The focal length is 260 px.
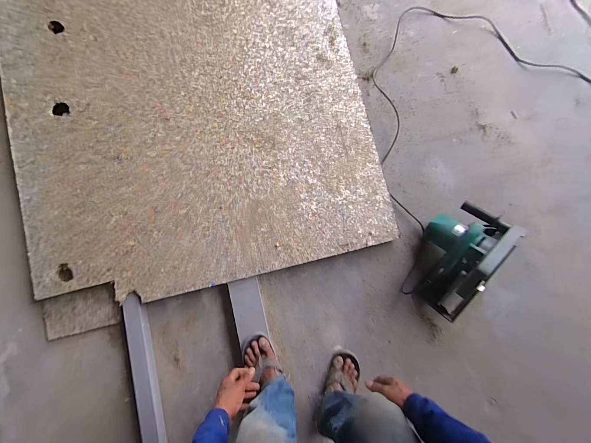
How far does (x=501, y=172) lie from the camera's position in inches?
43.03

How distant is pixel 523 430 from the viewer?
968 mm

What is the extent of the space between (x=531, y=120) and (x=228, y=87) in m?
1.25

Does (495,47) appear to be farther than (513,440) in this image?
Yes

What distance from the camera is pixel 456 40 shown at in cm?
112.4

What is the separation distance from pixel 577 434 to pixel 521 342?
336mm

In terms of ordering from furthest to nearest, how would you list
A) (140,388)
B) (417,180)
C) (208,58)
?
(417,180)
(208,58)
(140,388)

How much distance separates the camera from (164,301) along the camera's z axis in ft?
2.95

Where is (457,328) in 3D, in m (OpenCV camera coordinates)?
(0.609, 0.404, 0.989)

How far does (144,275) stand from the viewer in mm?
843

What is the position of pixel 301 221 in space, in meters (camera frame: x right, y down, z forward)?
(0.021, -0.001, 0.932)

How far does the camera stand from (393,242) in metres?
1.01

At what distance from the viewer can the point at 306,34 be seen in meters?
1.01

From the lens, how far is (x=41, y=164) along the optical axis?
33.04 inches

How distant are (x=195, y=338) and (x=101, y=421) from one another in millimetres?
388

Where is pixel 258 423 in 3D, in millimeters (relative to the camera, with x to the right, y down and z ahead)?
(-66, 362, 473)

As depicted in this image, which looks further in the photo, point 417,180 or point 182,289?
point 417,180

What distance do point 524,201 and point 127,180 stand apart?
58.35 inches

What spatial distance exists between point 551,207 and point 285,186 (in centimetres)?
104.5

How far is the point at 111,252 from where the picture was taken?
83.8 centimetres

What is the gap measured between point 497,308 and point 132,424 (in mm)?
1390

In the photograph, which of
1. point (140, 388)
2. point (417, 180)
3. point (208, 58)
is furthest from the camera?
point (417, 180)

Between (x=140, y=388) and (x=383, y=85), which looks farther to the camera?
(x=383, y=85)
